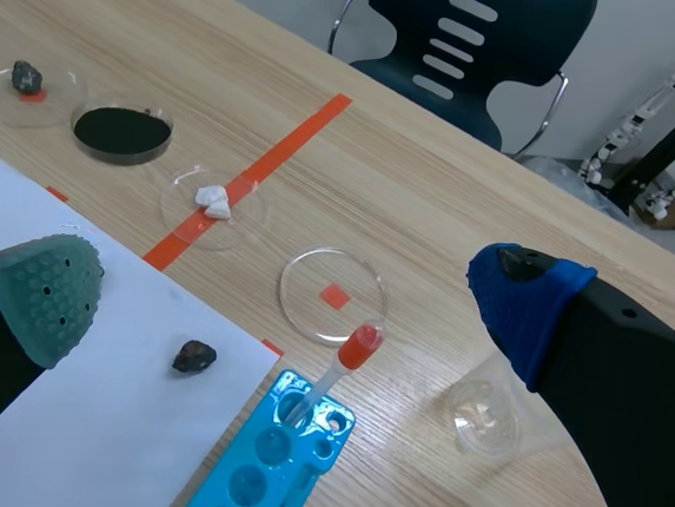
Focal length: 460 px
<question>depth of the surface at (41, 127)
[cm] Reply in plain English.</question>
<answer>It's 40.4 centimeters away.</answer>
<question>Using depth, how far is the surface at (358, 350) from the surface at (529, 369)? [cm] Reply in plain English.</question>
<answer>Roughly 10.5 centimeters in a straight line.</answer>
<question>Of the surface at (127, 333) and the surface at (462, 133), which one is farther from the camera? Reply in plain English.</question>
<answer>I think the surface at (462, 133).</answer>
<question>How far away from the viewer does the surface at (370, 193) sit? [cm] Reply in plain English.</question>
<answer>The depth is 46.7 centimeters.</answer>
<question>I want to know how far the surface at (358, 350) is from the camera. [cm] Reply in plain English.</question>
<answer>About 19.6 centimeters.</answer>
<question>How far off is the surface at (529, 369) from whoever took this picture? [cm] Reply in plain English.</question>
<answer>Roughly 9.6 centimeters.</answer>
